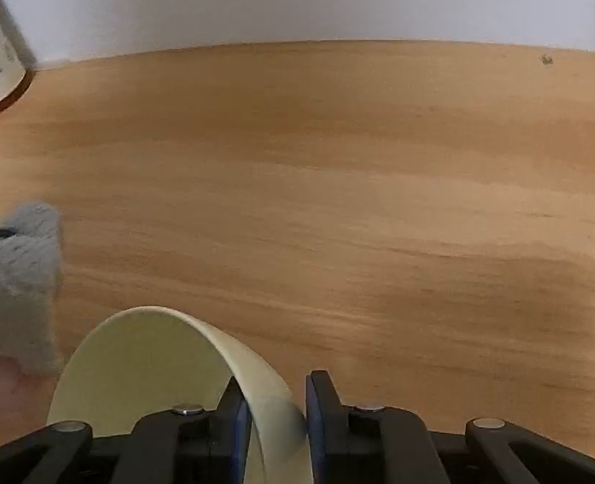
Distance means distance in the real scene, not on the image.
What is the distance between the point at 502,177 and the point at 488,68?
9.9cm

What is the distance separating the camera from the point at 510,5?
1.050ft

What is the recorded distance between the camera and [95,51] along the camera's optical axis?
49.9cm

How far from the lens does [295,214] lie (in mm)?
303

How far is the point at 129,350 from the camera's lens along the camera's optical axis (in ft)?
0.51

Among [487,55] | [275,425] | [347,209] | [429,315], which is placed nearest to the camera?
[275,425]

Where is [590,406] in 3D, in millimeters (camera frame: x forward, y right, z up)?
(195, 122, -67)

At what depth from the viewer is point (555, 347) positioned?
0.707 ft

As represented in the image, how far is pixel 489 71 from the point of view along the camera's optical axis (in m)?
0.33

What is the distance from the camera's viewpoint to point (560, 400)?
0.20m

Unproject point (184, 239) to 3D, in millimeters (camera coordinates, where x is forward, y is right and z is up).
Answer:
(316, -67, 2)

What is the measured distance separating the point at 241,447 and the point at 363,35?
0.36m

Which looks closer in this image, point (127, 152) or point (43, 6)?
point (127, 152)

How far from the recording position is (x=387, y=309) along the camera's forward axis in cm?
25.2

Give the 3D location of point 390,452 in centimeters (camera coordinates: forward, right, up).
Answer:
(8.1, 1.5, -3.3)

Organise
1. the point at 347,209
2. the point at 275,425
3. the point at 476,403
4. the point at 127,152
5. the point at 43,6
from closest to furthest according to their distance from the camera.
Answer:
1. the point at 275,425
2. the point at 476,403
3. the point at 347,209
4. the point at 127,152
5. the point at 43,6

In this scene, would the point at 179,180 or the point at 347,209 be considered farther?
the point at 179,180

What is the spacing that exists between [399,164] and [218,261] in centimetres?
11.5

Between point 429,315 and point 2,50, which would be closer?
point 429,315

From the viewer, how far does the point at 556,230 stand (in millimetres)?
249

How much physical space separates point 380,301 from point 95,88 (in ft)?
1.16

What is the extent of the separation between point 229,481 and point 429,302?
17.3 cm

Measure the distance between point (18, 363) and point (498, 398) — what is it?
0.656ft
